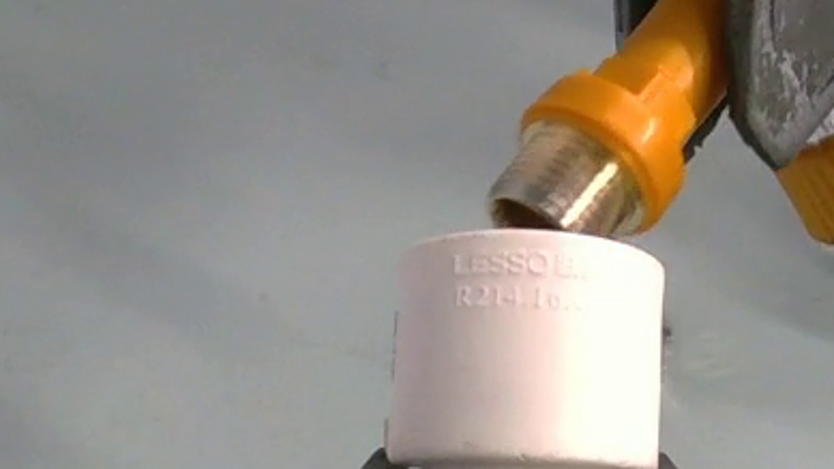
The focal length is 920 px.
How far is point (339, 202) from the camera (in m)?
0.543
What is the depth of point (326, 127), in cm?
57.9
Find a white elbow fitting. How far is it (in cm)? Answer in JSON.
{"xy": [528, 330], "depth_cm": 11.2}
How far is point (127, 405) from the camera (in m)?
0.465
